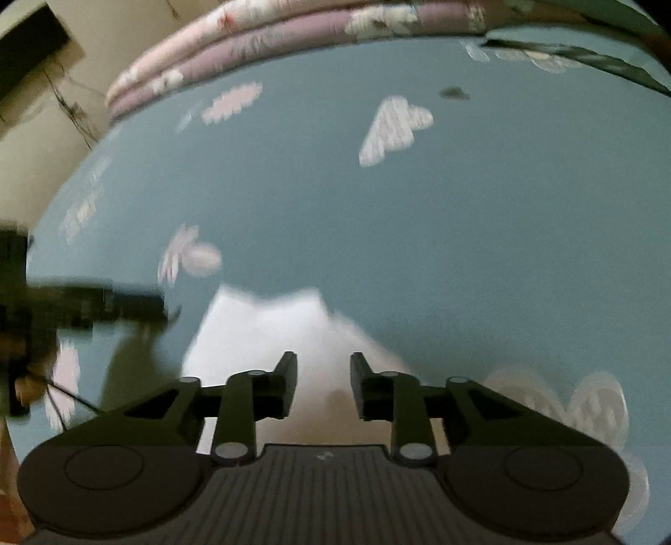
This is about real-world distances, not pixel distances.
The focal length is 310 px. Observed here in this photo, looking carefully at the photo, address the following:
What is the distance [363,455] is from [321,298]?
8.17 inches

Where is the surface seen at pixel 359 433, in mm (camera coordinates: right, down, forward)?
(16, 100, 202)

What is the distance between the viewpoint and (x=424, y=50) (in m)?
0.45

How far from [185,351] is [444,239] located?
26.6 centimetres

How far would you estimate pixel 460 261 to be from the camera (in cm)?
24.2

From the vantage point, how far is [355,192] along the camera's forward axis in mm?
314

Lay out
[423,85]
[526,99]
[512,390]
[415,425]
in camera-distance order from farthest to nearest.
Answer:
[423,85] → [526,99] → [512,390] → [415,425]

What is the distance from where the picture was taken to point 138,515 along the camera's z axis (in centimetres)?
3.6

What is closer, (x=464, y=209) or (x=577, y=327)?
(x=577, y=327)

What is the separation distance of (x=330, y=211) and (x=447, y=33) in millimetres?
525

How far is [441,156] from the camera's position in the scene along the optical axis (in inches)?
11.97

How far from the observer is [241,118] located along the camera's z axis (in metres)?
0.51

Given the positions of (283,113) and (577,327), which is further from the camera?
(283,113)

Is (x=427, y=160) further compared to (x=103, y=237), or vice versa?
(x=103, y=237)

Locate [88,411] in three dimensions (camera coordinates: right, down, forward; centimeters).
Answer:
(-31.8, 15.6, 28.6)

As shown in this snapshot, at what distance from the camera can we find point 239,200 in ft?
1.22

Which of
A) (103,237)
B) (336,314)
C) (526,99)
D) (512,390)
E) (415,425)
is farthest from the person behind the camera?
(103,237)

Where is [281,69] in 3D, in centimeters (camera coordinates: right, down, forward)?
(-12.8, -51.7, 59.3)

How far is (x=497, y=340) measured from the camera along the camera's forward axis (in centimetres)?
20.3

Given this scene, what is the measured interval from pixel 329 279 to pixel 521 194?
201 millimetres

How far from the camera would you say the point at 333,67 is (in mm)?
509

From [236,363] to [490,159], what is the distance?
32.4 centimetres

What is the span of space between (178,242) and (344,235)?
23.0 cm
